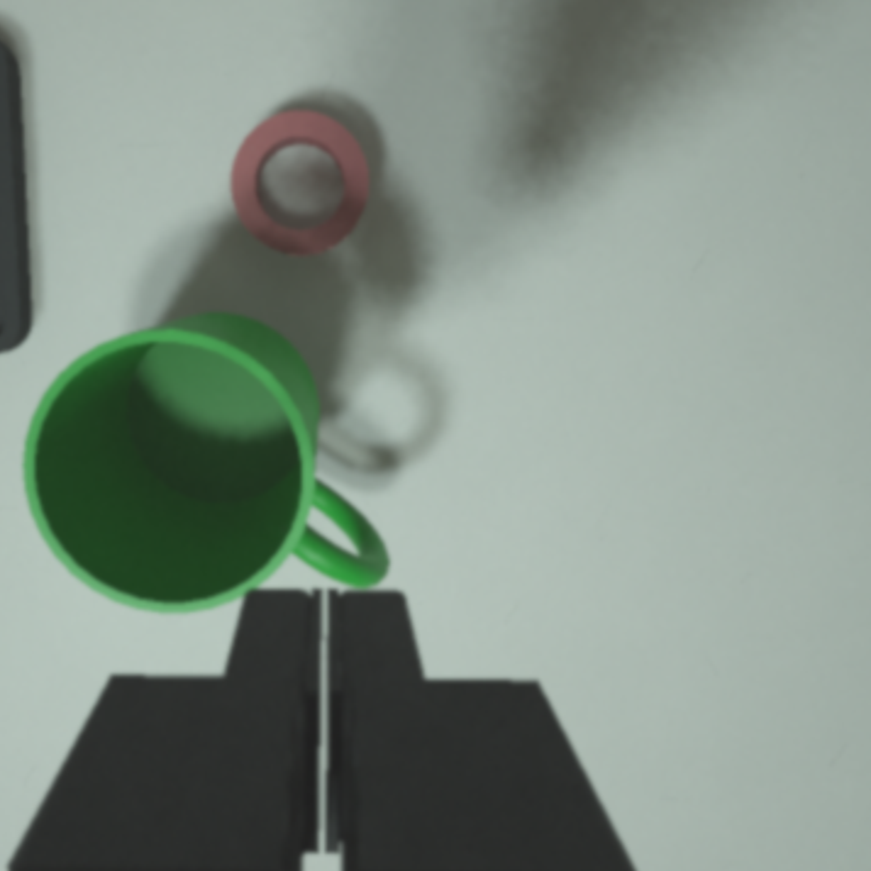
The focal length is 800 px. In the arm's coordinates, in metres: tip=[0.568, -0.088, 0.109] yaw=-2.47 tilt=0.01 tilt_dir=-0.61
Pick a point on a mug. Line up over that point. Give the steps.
Mug: at (189, 467)
Going straight down, the gripper lands at: (327, 437)
Error right in the picture ≈ -0.054 m
Error up in the picture ≈ -0.012 m
Picture right, in the arm's axes = (cos(yaw), sin(yaw)) = (cos(-2.47), sin(-2.47)) = (-0.783, -0.622)
Picture up, in the arm's axes = (-sin(yaw), cos(yaw)) = (0.622, -0.783)
Move = error right × picture right + error up × picture up = -0.054 × (-0.783, -0.622) + (-0.012) × (0.622, -0.783) = (0.035, 0.043) m
Goal = tip + move = (0.568, -0.088) + (0.035, 0.043) = (0.603, -0.045) m
Length of the move = √(0.035² + 0.043²) = 0.055 m
Already lined up (within 0.02 m)? 0.055 ≥ 0.02, so no
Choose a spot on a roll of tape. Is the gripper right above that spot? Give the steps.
Roll of tape: at (286, 137)
Going straight down, the gripper lands at: (327, 437)
Error right in the picture ≈ -0.015 m
Error up in the picture ≈ 0.110 m
Picture right, in the arm's axes = (cos(yaw), sin(yaw)) = (cos(-2.47), sin(-2.47)) = (-0.783, -0.622)
Picture up, in the arm's axes = (-sin(yaw), cos(yaw)) = (0.622, -0.783)
Move = error right × picture right + error up × picture up = -0.015 × (-0.783, -0.622) + 0.110 × (0.622, -0.783) = (0.080, -0.077) m
Goal = tip + move = (0.568, -0.088) + (0.080, -0.077) = (0.648, -0.165) m
Length of the move = √(0.080² + (-0.077)²) = 0.111 m
Lined up (within 0.02 m)? 0.111 ≥ 0.02, so no
